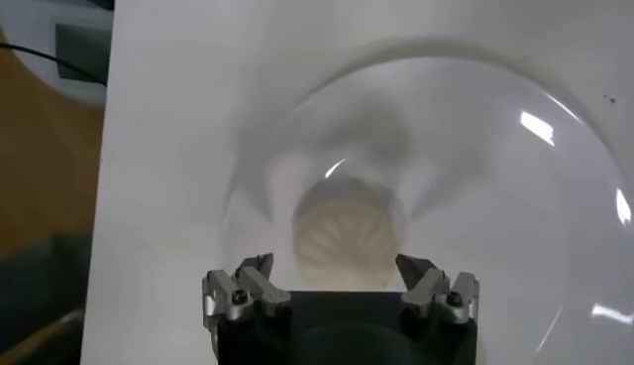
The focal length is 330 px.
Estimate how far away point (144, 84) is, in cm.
26.0
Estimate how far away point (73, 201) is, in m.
0.91
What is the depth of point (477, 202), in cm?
25.9
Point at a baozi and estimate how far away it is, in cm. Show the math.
Position in the image: (347, 233)
Edges: (294, 244), (397, 244)
Size in the image = 397 - 294 = 103 px
True size ≈ 8.1 cm
Distance from the camera = focal length · true size / size in the image = 330 · 8.1 / 103 = 26.0 cm
